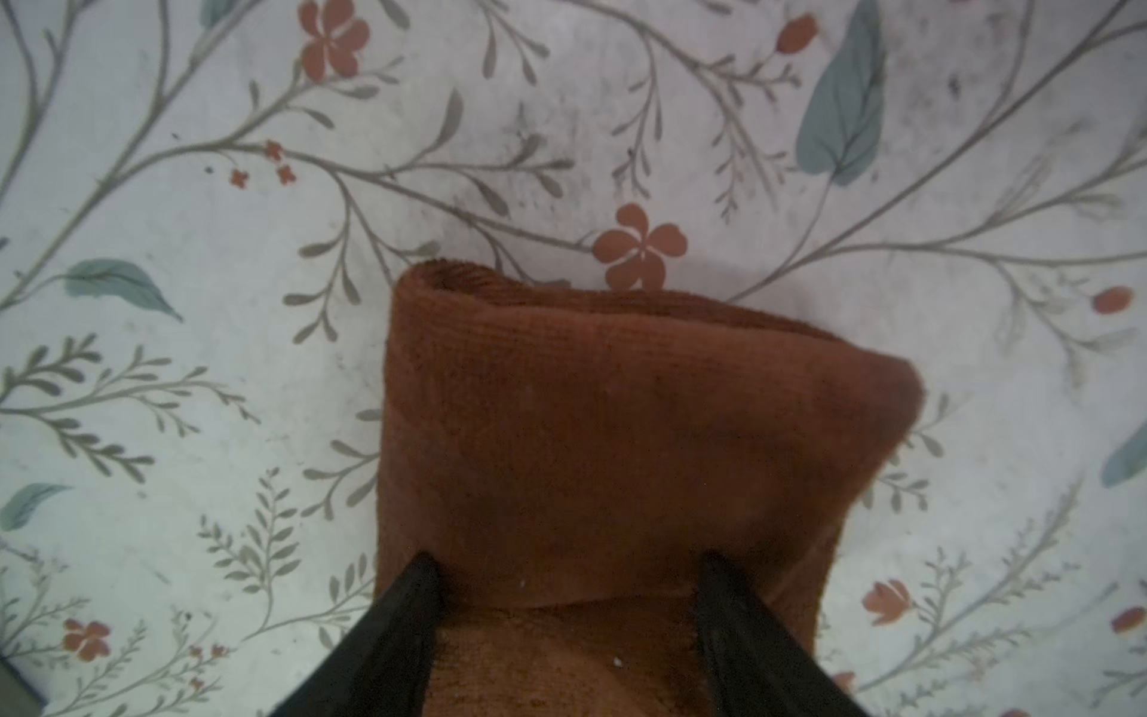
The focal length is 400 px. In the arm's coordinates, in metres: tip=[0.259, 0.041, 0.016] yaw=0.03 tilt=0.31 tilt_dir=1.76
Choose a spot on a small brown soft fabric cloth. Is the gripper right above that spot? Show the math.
Small brown soft fabric cloth: pixel (623, 431)
Spot straight below the gripper: (570, 579)
Error right in the image ≈ 0.011 m
Error up in the image ≈ 0.036 m
Image right, in the arm's axes = (cos(yaw), sin(yaw)) = (cos(0.03), sin(0.03)) = (1.000, 0.030)
Image up, in the arm's axes = (-sin(yaw), cos(yaw)) = (-0.030, 1.000)
Move = error right × image right + error up × image up = 0.011 × (1.000, 0.030) + 0.036 × (-0.030, 1.000) = (0.010, 0.036) m
New position = tip + move = (0.259, 0.041) + (0.010, 0.036) = (0.269, 0.077) m
Distance to move = √(0.010² + 0.036²) = 0.037 m
Lined up (within 0.02 m)? 0.037 ≥ 0.02, so no
